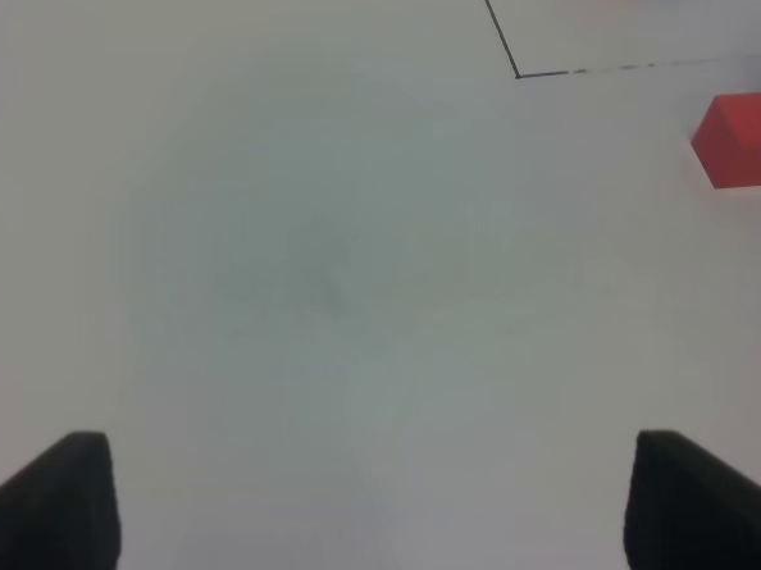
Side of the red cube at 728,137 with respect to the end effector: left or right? right
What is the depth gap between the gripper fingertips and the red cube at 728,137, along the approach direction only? 13.7 in
